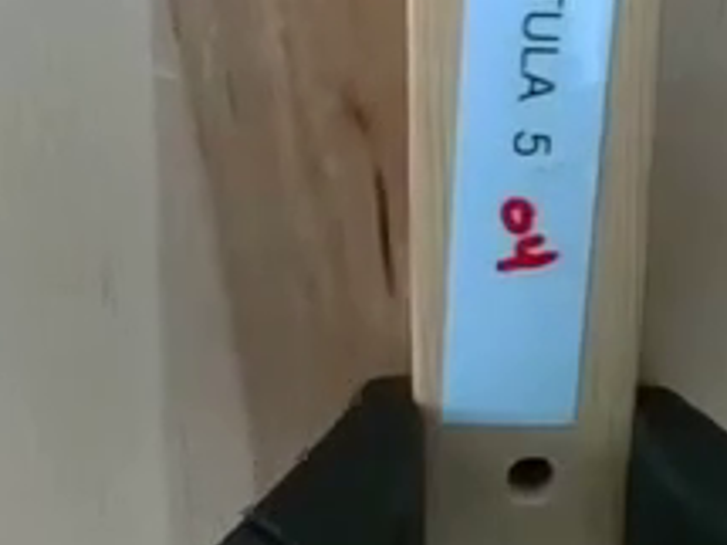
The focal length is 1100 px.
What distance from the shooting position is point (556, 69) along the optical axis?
0.08 metres

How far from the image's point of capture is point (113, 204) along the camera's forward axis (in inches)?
3.63

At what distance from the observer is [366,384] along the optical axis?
0.322 feet

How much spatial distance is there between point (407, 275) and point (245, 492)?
1.03 inches

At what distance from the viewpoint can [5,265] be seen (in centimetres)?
9.4

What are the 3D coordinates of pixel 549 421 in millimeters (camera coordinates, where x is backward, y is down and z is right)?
(-92, 13, 16)

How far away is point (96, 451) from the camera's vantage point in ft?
0.33

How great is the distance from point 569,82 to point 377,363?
0.03 m

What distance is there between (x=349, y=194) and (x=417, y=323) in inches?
0.48

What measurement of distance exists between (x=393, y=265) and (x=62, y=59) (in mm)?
32

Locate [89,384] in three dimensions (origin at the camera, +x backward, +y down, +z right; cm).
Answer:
(-9.8, 1.0, -2.4)

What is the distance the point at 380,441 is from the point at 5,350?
0.112 ft

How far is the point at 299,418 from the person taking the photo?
0.10 metres

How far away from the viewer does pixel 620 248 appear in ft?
0.29

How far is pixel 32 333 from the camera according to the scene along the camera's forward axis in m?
0.10

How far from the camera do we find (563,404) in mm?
91

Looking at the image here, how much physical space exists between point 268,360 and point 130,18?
0.102 feet

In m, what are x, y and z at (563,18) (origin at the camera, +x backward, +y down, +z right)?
(-0.081, -0.019, 0.015)
